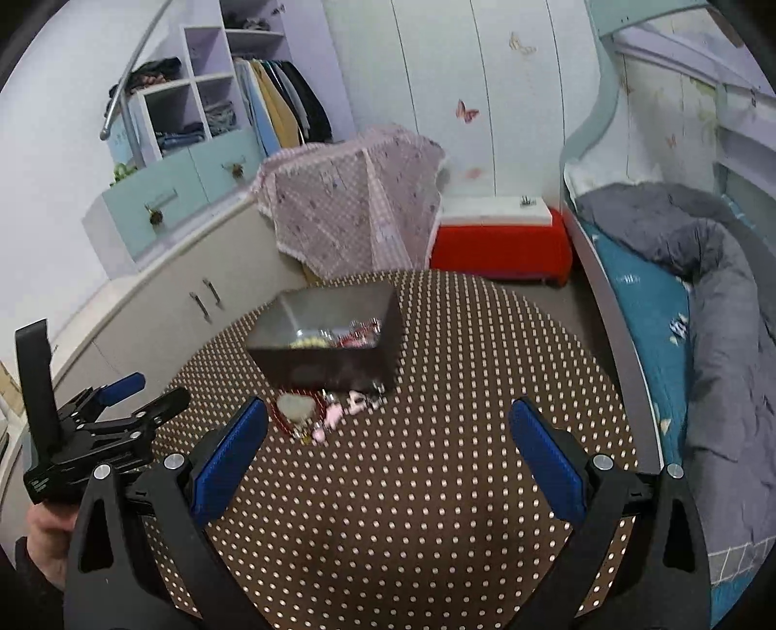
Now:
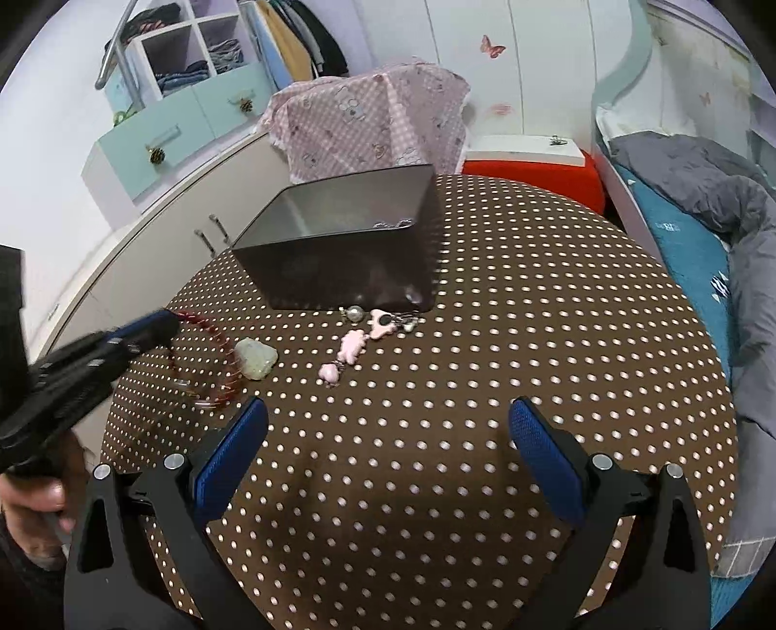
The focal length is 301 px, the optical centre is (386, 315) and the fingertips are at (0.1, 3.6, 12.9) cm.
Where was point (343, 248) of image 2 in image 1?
[328, 354]
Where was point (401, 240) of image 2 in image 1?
[367, 350]
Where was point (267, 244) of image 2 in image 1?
[272, 345]
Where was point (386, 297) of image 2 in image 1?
[358, 384]
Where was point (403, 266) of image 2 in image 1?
[371, 365]
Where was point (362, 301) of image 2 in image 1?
[341, 386]
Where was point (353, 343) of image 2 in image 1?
[335, 414]
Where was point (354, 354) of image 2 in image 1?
[336, 422]
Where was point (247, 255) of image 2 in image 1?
[254, 352]
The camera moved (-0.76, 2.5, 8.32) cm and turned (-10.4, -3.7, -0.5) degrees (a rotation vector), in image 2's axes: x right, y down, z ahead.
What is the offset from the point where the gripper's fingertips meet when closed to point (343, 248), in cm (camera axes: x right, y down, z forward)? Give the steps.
Match in image 1: (328, 354)
Lens distortion: small
Without the rotation = (328, 354) rotated by (10.4, 3.7, 0.5) degrees = (348, 299)
Disparity in y = 299 - 248 = 51 px
Pixels from centre = 299 - 315 = -16 px
Depth = (focal length × move down - pixels from centre × move ahead) / disparity = (301 × 2.5 - (-16) × 8.32) / 51 = (752.5 - (-133.12)) / 51 = 885.62 / 51 = 17.4 cm
Right of the camera ≈ -2.6 cm
Down from the camera ≈ -4.0 cm
Offset = (right, down, depth) - fingertips = (-2.6, -4.0, 17.4) - (0.1, 3.6, 12.9) = (-2.7, -7.6, 4.5) cm
Between the fingers? no
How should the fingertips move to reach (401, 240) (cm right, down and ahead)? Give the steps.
Match in image 1: (367, 350)
Lens distortion: small
Without the rotation = (367, 350) rotated by (10.4, 3.7, 0.5) degrees = (386, 295)
Disparity in y = 295 - 240 = 55 px
Pixels from centre = 295 - 315 = -20 px
Depth = (focal length × move down - pixels from centre × move ahead) / disparity = (301 × 2.5 - (-20) × 8.32) / 55 = (752.5 - (-166.4)) / 55 = 918.9 / 55 = 16.7 cm
Right of the camera ≈ 0.9 cm
Down from the camera ≈ -4.3 cm
Offset = (right, down, depth) - fingertips = (0.9, -4.3, 16.7) - (0.1, 3.6, 12.9) = (0.8, -7.9, 3.8) cm
Between the fingers? no
